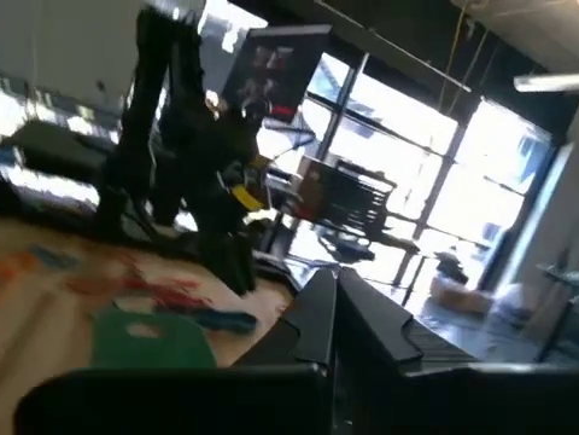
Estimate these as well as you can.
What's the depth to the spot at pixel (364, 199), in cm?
It's 259.0 centimetres away.
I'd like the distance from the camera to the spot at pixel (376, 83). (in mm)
That's 4154 millimetres.
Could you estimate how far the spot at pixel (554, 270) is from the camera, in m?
The spot at pixel (554, 270) sits about 3.045 metres away.
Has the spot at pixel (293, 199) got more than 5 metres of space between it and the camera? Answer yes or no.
No
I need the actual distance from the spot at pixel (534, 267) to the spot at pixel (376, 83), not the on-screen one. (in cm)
I'd say 304.6 centimetres.
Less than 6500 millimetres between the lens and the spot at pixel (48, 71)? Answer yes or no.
Yes
